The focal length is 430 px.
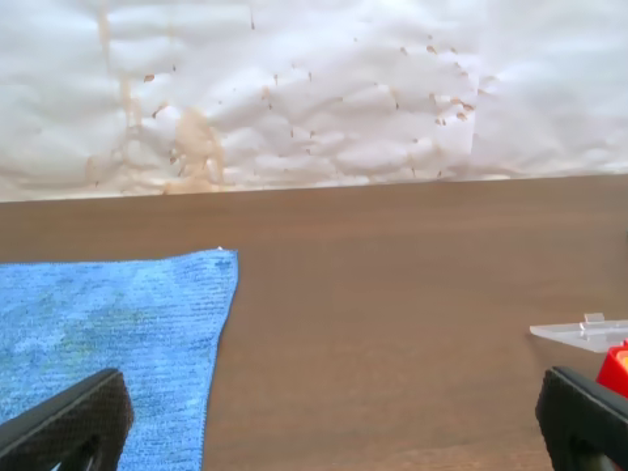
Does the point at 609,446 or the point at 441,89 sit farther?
the point at 441,89

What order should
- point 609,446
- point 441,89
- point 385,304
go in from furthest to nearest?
point 441,89, point 385,304, point 609,446

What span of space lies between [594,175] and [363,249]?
0.42 m

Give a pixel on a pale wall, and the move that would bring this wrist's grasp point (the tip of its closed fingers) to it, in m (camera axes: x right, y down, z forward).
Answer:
[305, 90], offset (-0.014, -0.229, 0.472)

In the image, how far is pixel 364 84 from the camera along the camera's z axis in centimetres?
56.8

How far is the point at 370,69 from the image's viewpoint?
561 mm

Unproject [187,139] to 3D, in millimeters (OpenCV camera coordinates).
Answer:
(-174, -133, 589)

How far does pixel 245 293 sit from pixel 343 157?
285mm

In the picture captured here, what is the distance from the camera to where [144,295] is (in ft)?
1.33

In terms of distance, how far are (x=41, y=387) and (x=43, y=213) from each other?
33.9cm

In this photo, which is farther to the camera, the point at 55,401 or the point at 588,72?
the point at 588,72

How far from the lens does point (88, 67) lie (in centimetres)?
54.2

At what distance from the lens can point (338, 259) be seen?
45.5 cm

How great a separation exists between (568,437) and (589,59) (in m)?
0.65

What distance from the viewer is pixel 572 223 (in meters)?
0.51

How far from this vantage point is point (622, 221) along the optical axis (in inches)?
20.03

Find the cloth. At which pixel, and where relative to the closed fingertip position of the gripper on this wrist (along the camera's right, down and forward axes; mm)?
(58, 347), offset (-210, 55, 251)

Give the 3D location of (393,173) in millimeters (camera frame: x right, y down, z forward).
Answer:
(117, -92, 625)

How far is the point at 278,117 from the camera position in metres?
0.58
